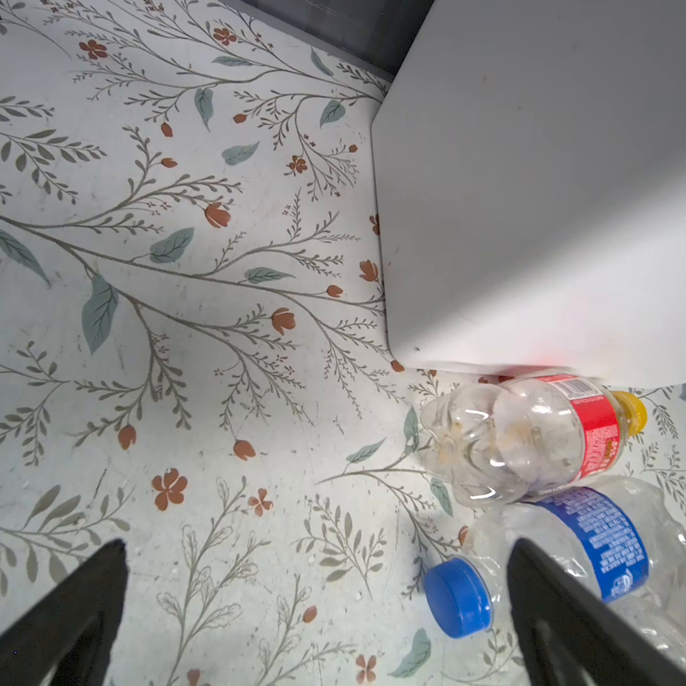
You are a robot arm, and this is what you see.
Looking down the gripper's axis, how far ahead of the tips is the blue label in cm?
8.5 centimetres
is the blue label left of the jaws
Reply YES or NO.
NO
